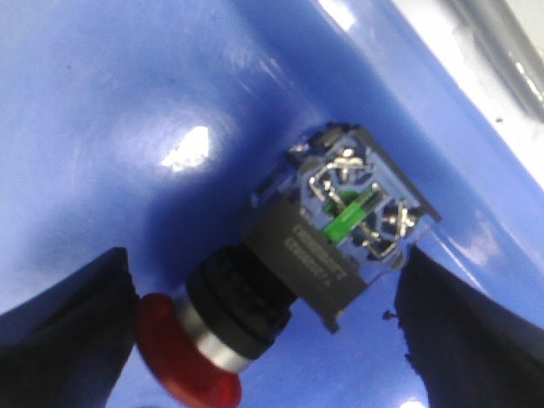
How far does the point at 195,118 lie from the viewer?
0.405 feet

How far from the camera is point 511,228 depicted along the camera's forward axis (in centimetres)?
10.8

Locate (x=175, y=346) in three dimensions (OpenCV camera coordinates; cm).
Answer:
(-2.4, 3.5, 10.7)

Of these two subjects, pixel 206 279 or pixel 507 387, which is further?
pixel 206 279

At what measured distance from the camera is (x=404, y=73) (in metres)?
0.096

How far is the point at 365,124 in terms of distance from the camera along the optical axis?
115 millimetres

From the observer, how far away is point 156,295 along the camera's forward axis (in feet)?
0.377

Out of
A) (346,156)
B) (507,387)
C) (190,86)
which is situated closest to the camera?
(507,387)

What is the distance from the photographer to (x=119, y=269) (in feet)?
0.333

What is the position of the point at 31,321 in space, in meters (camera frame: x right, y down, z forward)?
(-0.041, 0.020, 0.073)

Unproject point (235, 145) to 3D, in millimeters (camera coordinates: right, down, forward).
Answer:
(-11, -17, 126)

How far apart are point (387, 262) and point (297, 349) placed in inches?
2.16

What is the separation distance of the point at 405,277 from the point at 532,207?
3.6 cm

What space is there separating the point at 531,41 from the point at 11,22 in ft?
0.488

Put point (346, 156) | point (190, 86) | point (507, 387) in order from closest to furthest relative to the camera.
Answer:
point (507, 387), point (346, 156), point (190, 86)

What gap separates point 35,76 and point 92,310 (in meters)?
0.072

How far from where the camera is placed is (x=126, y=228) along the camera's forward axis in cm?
13.0

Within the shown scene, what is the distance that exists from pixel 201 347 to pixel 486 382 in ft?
0.206

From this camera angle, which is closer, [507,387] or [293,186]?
[507,387]

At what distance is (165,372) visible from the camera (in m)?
0.104

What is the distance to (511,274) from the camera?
0.123 metres

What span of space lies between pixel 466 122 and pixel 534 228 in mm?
33

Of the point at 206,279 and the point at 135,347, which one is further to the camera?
the point at 135,347
